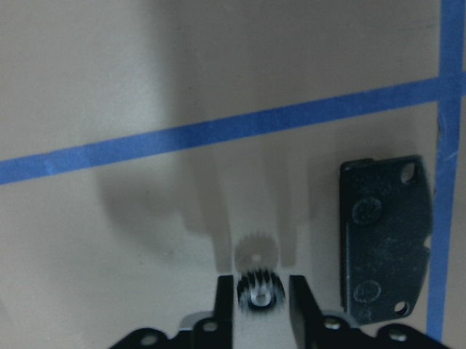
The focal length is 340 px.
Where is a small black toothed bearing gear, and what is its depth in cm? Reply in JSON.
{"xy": [261, 292], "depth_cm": 15.9}
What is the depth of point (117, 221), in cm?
15.3
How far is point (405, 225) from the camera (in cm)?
15.4
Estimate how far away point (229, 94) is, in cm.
13.6
